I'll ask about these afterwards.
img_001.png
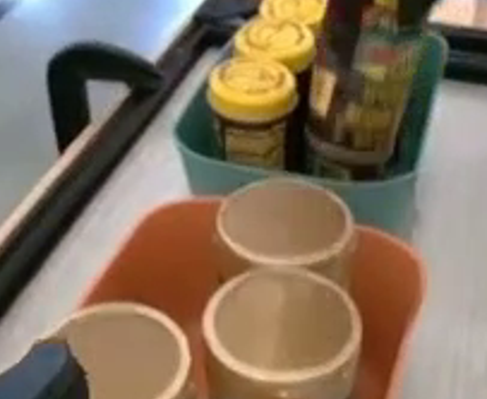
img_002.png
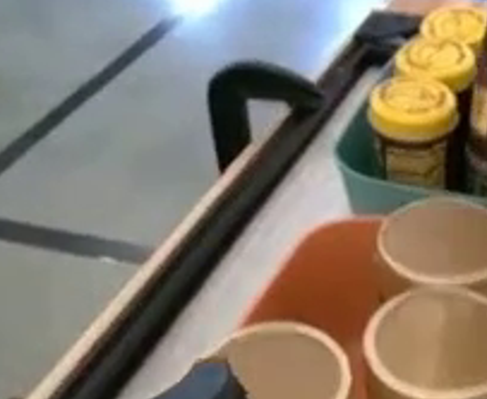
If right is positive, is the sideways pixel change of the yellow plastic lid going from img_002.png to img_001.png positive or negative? negative
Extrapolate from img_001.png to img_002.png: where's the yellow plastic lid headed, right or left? right
